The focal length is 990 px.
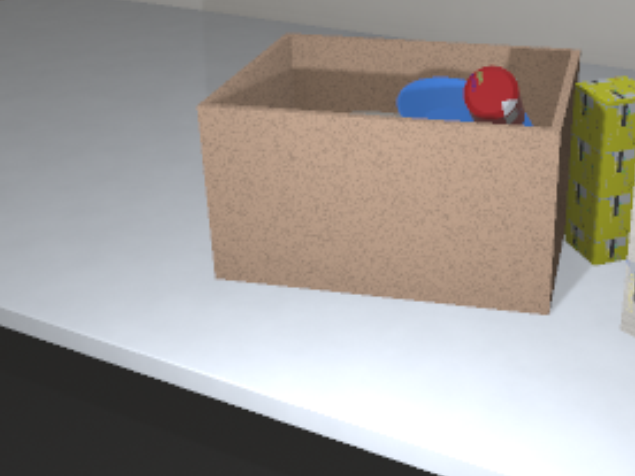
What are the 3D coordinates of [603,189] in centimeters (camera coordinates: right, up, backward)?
(33.7, 5.7, -114.5)

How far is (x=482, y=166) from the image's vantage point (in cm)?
104.2

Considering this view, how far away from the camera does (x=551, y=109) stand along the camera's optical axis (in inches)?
50.69

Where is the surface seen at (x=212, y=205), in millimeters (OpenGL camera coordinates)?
(-120, 38, -1167)

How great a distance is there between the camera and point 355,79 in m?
1.354

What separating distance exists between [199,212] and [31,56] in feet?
2.904

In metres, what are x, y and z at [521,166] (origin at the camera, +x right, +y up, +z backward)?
(0.213, 0.075, -1.028)

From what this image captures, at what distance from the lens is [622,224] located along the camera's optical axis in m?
1.176

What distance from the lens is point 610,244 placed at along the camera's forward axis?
1.184 m

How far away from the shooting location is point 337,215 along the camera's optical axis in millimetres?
1122

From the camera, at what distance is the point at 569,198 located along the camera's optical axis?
4.004 ft

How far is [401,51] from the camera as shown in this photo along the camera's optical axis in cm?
131.6

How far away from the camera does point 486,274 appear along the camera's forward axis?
109.9 centimetres
